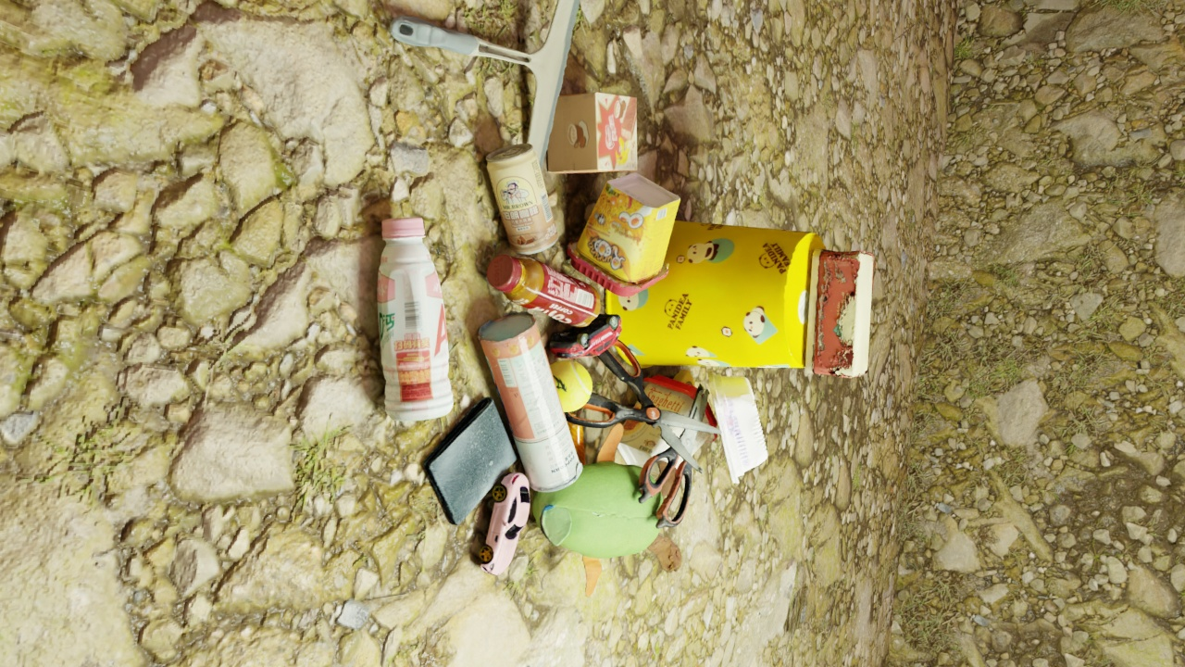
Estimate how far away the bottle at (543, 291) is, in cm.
102.1
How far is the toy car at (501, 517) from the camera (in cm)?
100.6
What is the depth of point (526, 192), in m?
0.94
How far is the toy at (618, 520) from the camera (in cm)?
111.1
